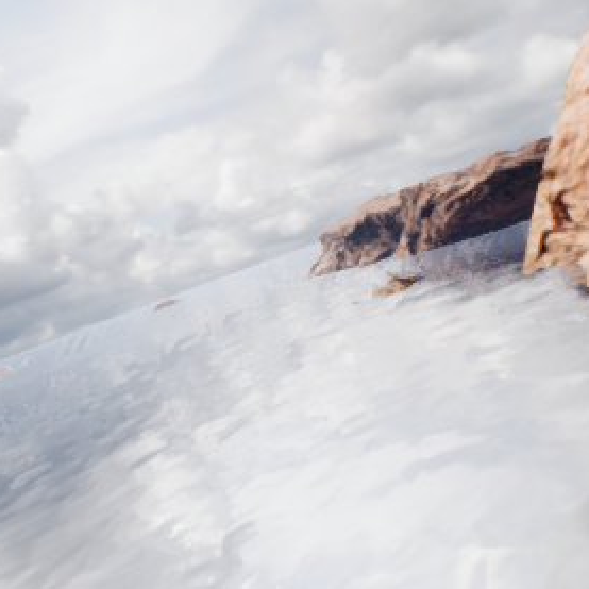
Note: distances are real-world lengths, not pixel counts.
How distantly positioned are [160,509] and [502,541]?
27.3m

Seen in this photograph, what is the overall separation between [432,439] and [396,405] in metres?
9.61

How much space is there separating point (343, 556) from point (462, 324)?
4340 centimetres

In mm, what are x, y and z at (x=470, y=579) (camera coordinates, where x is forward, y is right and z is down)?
(28069, 7008, 11529)

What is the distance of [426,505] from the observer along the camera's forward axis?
3563cm

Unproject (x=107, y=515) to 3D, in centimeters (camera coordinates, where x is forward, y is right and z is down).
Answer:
(5209, -1465, 1714)

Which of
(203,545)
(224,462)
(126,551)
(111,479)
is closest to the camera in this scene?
(203,545)

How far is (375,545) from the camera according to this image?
109 feet

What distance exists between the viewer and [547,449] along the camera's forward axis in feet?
122

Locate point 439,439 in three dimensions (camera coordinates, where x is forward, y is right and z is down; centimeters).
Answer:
(4381, 898, 920)

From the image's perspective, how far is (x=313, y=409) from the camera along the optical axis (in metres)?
60.9

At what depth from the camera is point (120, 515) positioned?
51002mm

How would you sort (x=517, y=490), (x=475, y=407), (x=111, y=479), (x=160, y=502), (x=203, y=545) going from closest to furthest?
(x=517, y=490) → (x=203, y=545) → (x=475, y=407) → (x=160, y=502) → (x=111, y=479)

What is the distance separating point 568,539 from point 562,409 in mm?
14357

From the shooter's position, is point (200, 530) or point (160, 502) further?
point (160, 502)

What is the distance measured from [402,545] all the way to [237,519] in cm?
1339

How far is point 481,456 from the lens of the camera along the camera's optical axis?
39.2 meters

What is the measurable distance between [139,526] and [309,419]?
17.2m

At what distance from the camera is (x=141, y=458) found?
65605 mm

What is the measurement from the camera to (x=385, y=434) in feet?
157

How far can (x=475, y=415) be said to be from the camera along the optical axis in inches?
1793

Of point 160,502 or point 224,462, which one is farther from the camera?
point 224,462
